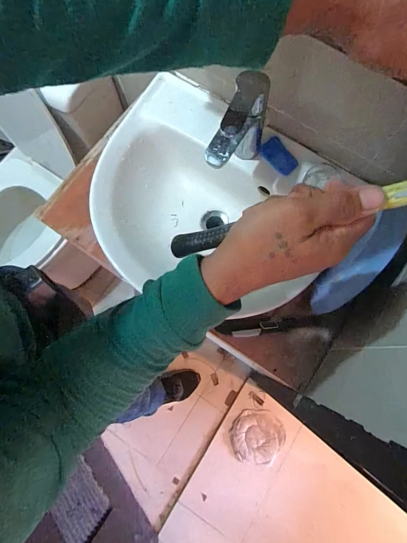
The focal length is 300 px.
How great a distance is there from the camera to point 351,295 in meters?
0.43

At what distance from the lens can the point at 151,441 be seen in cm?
109.7

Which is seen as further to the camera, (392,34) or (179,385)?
(179,385)

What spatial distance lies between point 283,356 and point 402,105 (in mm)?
447

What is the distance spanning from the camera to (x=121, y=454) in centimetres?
107.4

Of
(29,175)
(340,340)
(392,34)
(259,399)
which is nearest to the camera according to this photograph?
(392,34)

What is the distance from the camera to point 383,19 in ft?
0.53

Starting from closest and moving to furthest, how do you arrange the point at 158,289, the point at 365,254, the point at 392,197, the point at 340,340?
the point at 392,197, the point at 158,289, the point at 365,254, the point at 340,340

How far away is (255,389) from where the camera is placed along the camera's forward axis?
1.15m

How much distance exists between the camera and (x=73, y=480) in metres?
0.84

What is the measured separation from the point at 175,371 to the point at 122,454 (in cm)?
32.7

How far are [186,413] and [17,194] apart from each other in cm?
96.1

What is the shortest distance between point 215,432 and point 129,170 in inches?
38.44

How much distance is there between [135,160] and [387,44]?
1.639 feet

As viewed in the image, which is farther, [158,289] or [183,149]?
[183,149]

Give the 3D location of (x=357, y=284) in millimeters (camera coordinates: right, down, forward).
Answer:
(232, 21, 428)

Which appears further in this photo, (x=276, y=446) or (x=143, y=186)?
(x=276, y=446)

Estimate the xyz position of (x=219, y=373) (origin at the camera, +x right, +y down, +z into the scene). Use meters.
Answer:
(0.073, 0.419, 1.210)

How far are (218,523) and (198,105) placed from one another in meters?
1.18

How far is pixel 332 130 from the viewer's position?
502mm

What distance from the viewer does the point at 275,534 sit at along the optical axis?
1213 mm

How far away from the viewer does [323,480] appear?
1.57 m

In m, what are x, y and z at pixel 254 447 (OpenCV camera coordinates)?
(0.193, 0.644, 1.069)
